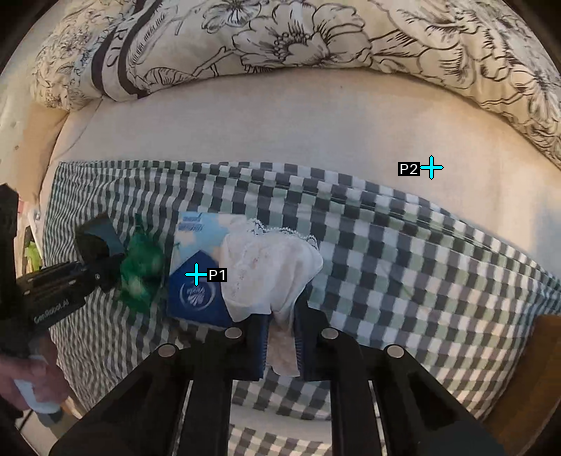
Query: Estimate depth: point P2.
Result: 0.120m
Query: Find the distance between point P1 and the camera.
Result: 0.122m
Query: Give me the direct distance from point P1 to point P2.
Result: 0.173m
